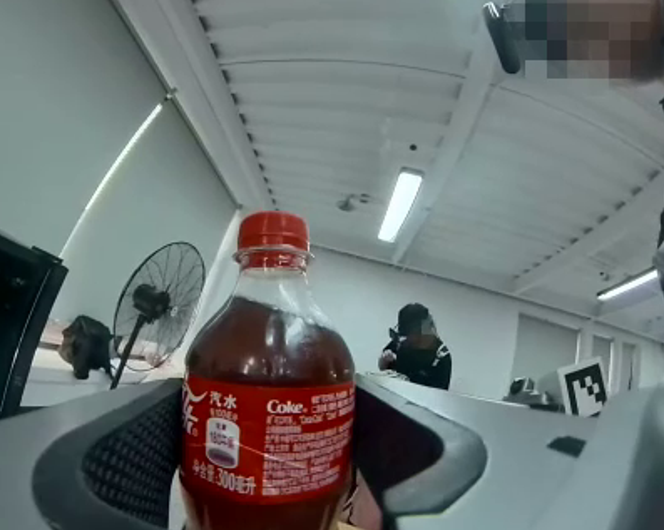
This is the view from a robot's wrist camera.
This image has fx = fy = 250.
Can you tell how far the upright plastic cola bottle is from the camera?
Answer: 7 centimetres from the camera.
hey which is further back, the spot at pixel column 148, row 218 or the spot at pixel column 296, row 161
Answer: the spot at pixel column 296, row 161
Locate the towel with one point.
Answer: I can't spot any towel.
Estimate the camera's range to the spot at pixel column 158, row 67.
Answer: Close to 130 centimetres.
